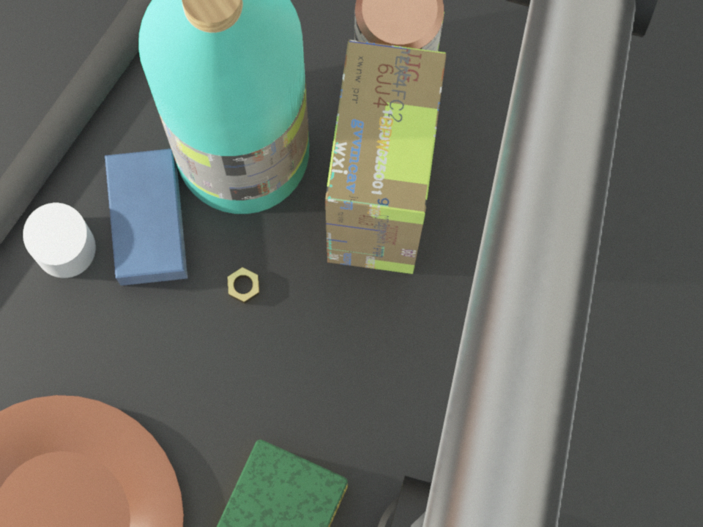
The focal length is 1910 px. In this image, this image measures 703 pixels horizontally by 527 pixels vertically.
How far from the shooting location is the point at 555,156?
2.528 feet

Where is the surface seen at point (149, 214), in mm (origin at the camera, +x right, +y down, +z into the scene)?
(-129, -31, 1216)

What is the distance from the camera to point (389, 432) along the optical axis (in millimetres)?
1220

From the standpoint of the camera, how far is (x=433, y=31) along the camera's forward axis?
113.2cm

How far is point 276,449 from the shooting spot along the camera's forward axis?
117.9cm

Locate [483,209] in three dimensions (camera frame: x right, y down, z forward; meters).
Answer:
(0.086, -0.035, 1.248)

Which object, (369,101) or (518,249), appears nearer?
(518,249)

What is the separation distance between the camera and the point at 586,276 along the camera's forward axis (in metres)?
0.745

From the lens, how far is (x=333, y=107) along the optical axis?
1.260m

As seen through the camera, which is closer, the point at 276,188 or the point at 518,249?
the point at 518,249

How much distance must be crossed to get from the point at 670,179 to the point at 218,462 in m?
0.348

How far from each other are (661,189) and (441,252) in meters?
0.151

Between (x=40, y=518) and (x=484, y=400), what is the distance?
1.896 feet

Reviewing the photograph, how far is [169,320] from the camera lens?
4.044 ft

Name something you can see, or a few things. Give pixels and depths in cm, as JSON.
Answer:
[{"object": "bottle", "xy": [230, 96], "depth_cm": 100.4}, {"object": "box", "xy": [382, 155], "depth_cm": 106.5}]

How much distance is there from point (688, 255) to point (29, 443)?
1.448 feet

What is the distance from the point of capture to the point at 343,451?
3.994 feet
